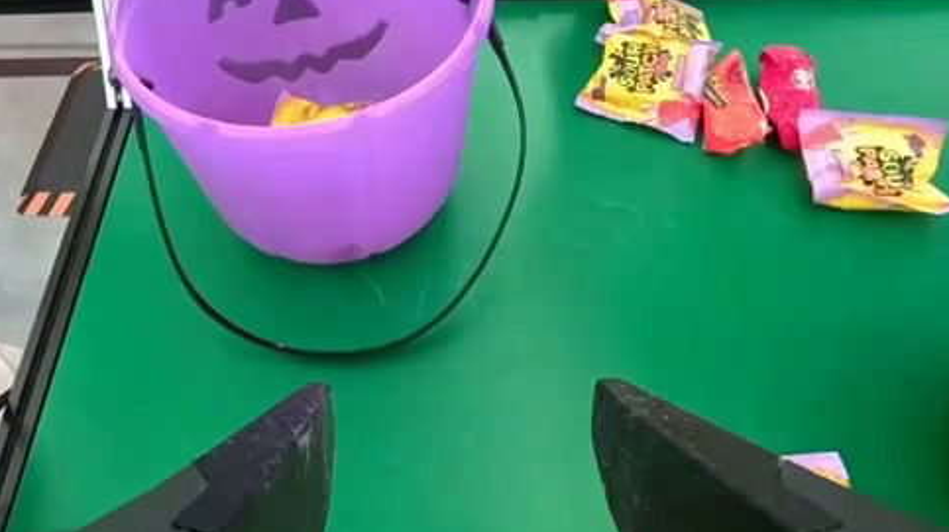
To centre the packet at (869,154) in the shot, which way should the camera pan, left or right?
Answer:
right
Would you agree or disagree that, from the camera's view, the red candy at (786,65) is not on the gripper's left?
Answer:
agree
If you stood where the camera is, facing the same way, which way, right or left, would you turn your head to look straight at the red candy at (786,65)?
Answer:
right
